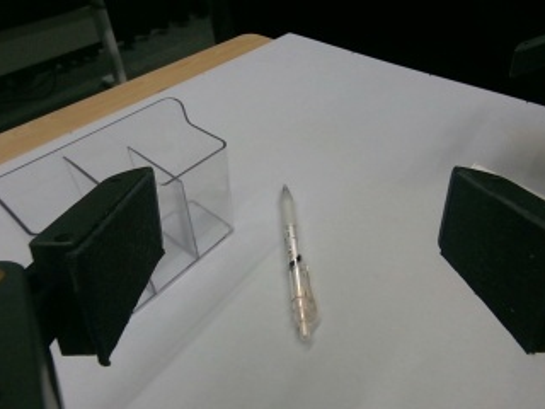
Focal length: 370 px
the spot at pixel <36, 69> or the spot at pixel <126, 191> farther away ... the spot at pixel <36, 69>
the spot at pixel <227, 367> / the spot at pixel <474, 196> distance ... 19 cm
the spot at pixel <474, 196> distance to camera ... 9 cm
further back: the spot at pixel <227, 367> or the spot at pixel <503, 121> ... the spot at pixel <503, 121>
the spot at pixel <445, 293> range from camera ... 27 cm
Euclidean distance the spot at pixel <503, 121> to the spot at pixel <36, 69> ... 225 cm
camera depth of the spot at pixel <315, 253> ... 30 cm
